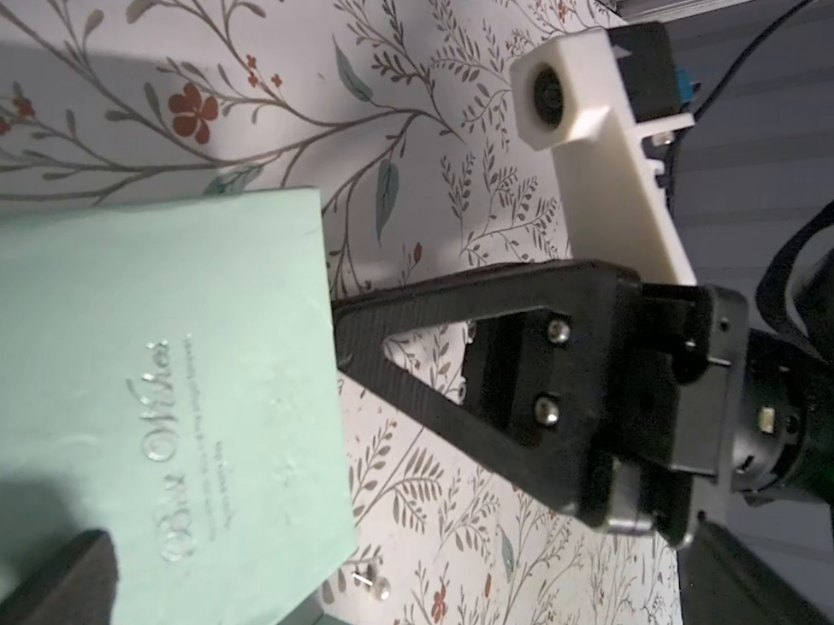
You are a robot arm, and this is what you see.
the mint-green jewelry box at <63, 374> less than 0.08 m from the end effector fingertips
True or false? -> true
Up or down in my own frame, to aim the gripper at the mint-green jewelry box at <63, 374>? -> up
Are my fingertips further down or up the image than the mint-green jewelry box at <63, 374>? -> down
